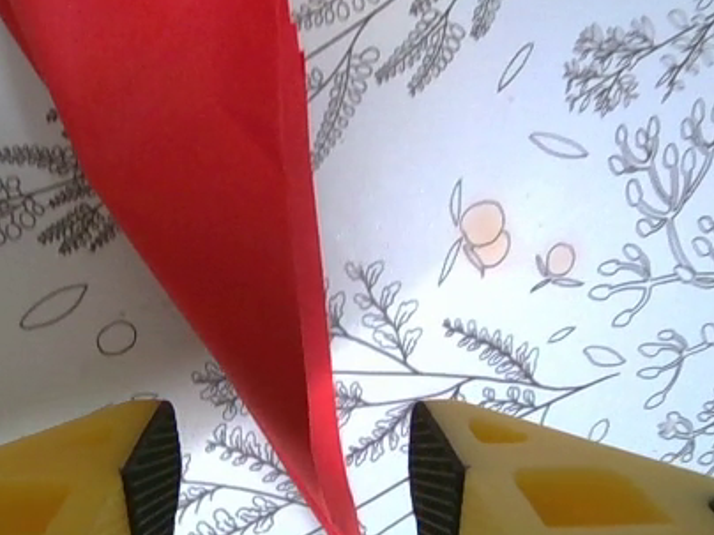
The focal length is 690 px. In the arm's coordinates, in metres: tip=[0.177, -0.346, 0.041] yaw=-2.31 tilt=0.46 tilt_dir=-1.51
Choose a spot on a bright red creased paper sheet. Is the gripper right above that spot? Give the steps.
Bright red creased paper sheet: pixel (144, 2)
Going straight down, the gripper lands at: (246, 366)
Gap right in the image ≈ -0.014 m
Gap up in the image ≈ 0.060 m
Image right, in the arm's axes = (cos(yaw), sin(yaw)) = (cos(-2.31), sin(-2.31)) = (-0.674, -0.739)
Image up, in the arm's axes = (-sin(yaw), cos(yaw)) = (0.739, -0.674)
Move = gap right × image right + gap up × image up = -0.014 × (-0.674, -0.739) + 0.060 × (0.739, -0.674) = (0.054, -0.030) m
Goal = tip + move = (0.177, -0.346) + (0.054, -0.030) = (0.231, -0.376) m
Distance to move = √(0.054² + (-0.030)²) = 0.062 m
Lined up (within 0.02 m)? 0.062 ≥ 0.02, so no
